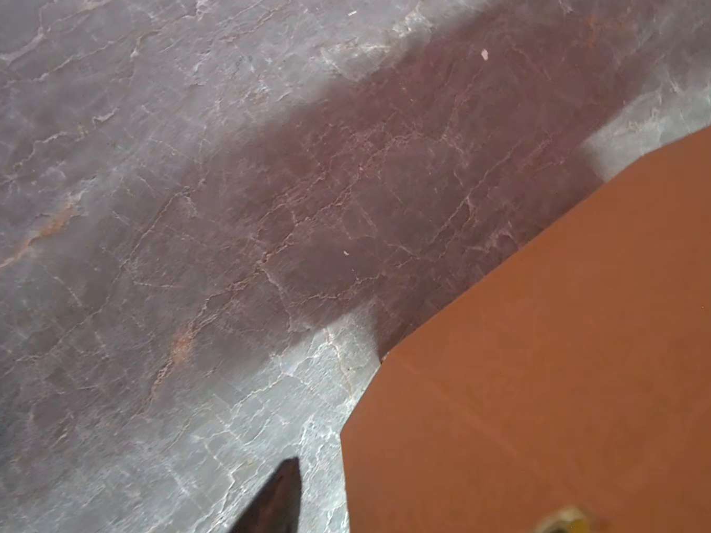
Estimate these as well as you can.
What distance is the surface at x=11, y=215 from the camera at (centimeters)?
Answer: 22.9
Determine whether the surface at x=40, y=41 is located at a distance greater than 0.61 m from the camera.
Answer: No
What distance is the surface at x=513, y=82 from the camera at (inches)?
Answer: 9.8
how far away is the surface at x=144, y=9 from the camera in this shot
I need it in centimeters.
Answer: 25.2
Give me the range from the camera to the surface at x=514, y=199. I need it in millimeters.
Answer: 235
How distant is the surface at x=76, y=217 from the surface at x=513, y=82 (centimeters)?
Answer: 29.6
